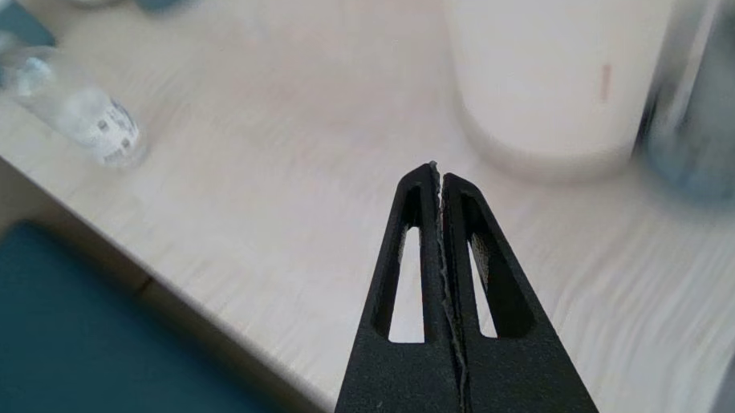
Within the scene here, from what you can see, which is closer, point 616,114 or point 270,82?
point 616,114

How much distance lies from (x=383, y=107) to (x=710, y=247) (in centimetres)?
36.2

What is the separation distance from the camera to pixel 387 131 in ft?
1.943

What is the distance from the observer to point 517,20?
351mm

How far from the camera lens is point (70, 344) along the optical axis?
0.909 m

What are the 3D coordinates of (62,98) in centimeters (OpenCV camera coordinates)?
(-32.4, -11.5, 56.1)

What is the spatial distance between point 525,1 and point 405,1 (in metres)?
0.395

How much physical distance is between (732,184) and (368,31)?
1.498 ft

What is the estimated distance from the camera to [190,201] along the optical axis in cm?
61.5

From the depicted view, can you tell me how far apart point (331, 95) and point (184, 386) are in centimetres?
51.0

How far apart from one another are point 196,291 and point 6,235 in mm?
780

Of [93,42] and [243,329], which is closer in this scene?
[243,329]

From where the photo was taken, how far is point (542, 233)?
0.482m

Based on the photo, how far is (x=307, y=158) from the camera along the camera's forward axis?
23.73 inches

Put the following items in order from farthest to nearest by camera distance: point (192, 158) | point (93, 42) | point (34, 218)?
point (34, 218) → point (93, 42) → point (192, 158)

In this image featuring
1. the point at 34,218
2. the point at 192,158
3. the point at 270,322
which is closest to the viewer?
the point at 270,322

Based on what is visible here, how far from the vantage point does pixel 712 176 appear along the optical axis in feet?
1.374

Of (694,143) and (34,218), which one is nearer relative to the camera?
(694,143)

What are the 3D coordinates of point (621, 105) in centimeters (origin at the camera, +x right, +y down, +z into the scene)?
(19.8, -7.9, 39.8)

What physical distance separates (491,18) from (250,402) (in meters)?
0.653

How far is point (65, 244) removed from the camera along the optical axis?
1.082m

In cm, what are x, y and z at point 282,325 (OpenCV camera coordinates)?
(-8.2, 11.5, 50.4)

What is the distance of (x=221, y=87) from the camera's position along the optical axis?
0.704 metres
